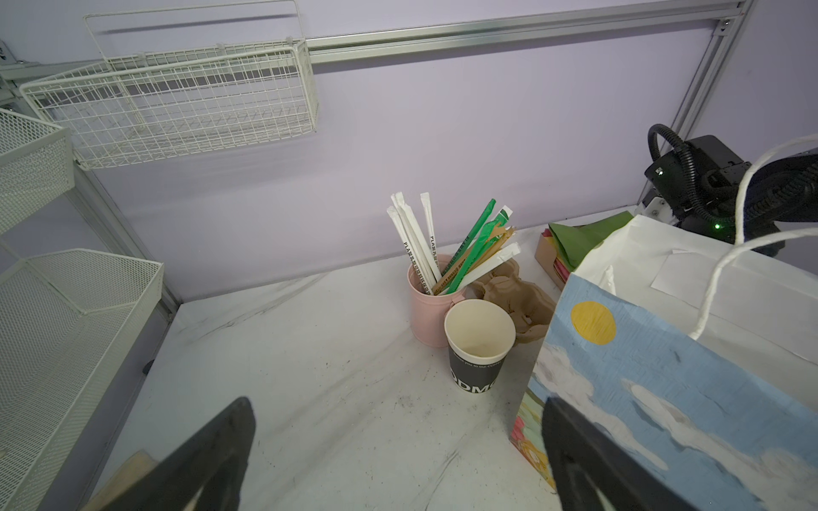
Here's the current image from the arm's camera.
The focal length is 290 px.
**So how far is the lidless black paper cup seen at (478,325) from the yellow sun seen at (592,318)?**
roughly 22.2 cm

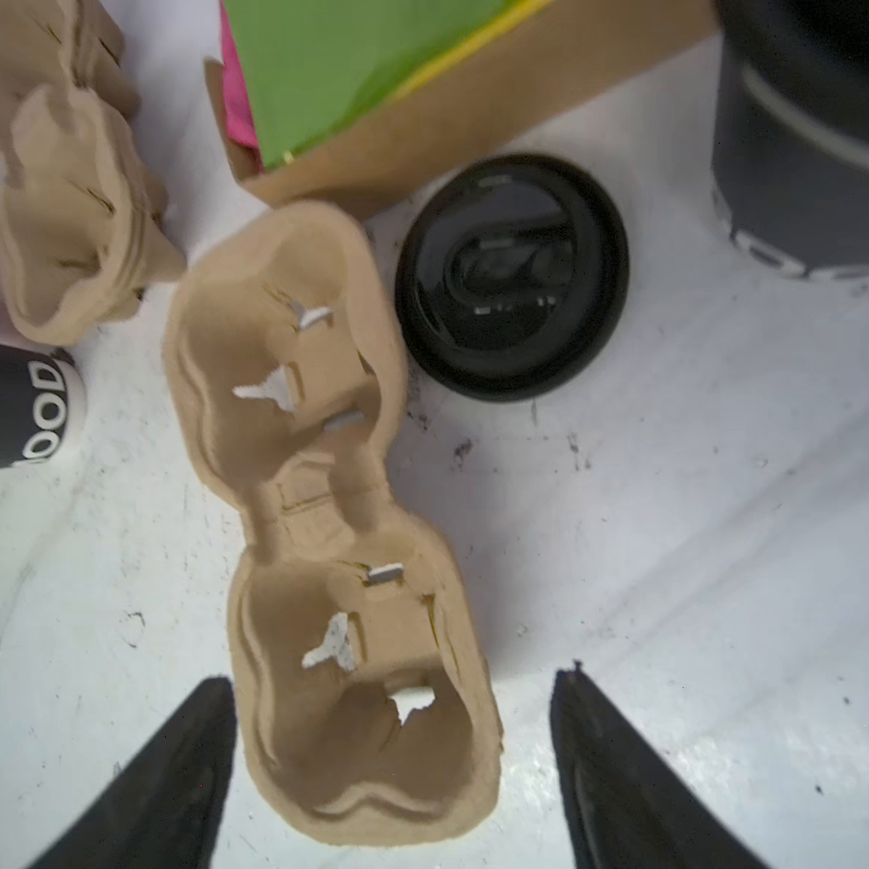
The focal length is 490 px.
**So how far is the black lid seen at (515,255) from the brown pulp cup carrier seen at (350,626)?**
roughly 16.0 cm

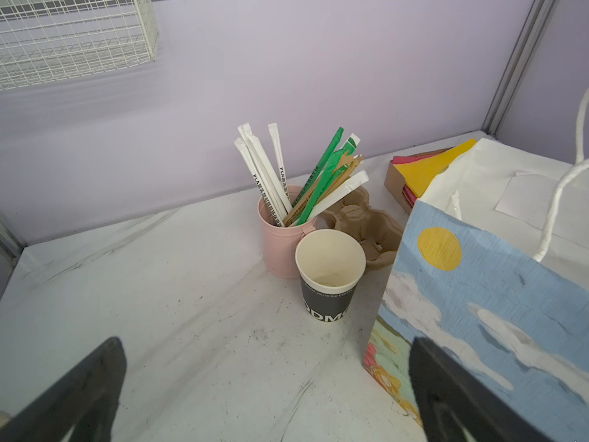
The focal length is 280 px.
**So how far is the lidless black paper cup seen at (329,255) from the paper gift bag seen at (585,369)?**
roughly 27.4 cm

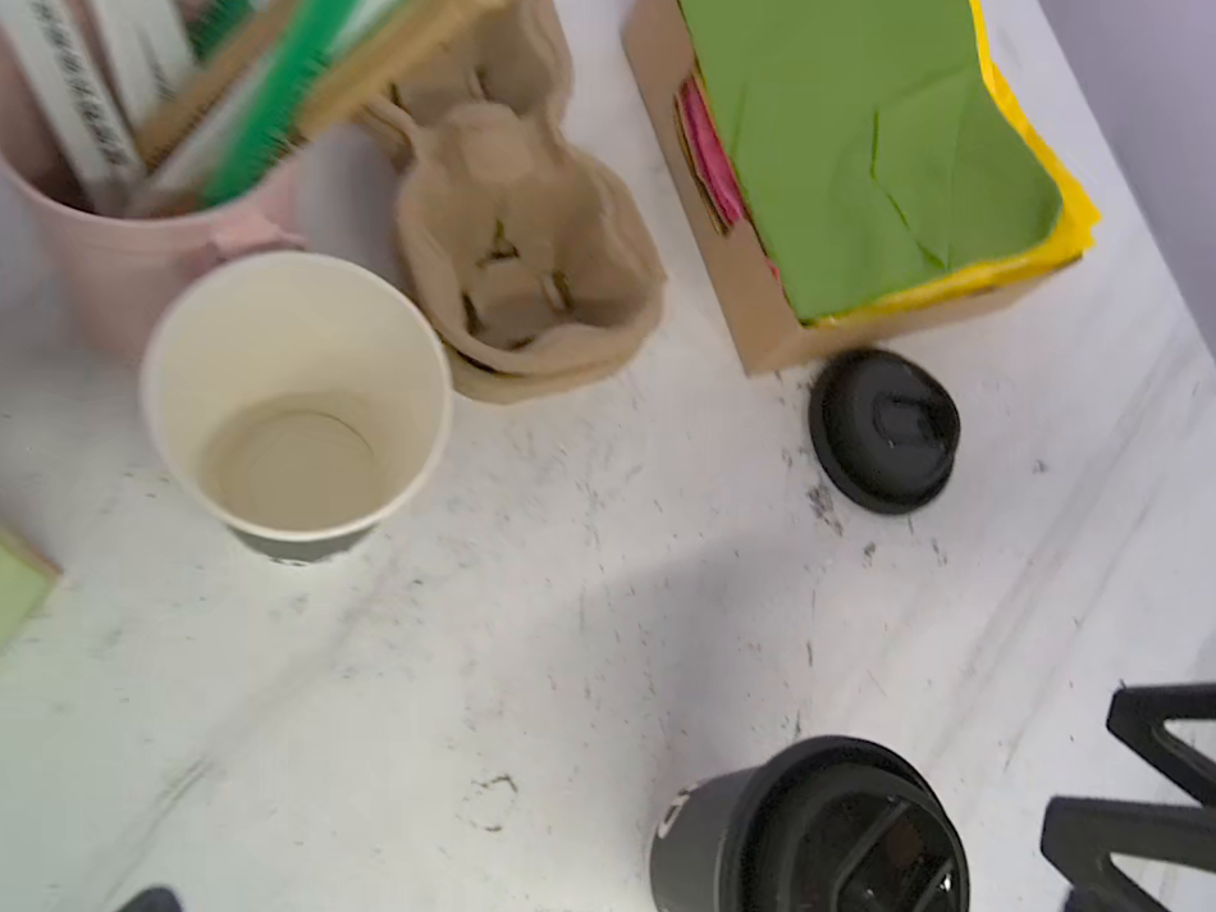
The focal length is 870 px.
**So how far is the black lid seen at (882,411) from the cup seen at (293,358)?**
roughly 29.4 cm

